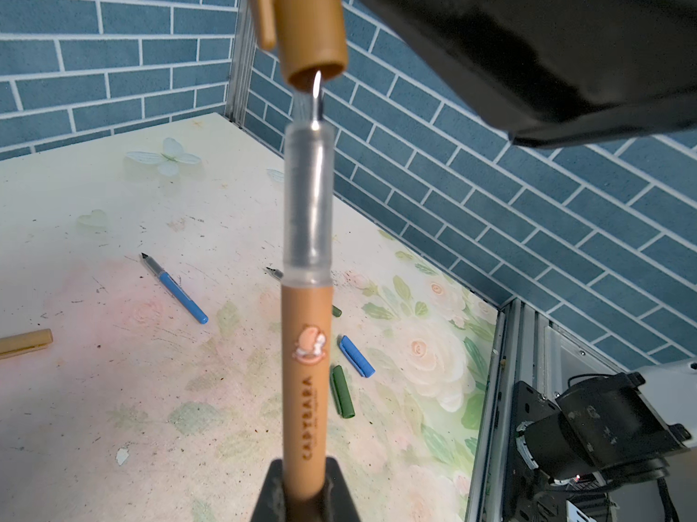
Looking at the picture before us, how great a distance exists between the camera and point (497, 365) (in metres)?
0.53

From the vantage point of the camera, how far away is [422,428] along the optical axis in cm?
38.2

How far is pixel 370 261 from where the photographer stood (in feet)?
1.84

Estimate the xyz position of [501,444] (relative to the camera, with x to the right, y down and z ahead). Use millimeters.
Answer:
(191, 221, 411)

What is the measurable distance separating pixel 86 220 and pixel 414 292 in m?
0.50

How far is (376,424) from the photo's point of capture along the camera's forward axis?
0.36 metres

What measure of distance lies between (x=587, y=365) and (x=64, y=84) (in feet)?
3.11

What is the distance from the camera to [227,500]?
0.24 m

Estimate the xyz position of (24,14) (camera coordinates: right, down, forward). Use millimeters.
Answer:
(-377, -270, 337)

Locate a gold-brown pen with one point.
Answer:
(306, 373)

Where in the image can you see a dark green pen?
[274, 272]

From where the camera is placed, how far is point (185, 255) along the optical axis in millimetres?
396

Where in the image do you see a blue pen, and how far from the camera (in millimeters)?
[177, 288], 347 millimeters

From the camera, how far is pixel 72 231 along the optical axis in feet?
1.13

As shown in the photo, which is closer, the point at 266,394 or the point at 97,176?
the point at 266,394

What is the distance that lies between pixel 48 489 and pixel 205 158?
1.638ft

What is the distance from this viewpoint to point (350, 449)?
1.060 ft

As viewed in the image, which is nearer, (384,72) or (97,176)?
(97,176)

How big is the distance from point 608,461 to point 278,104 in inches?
29.61
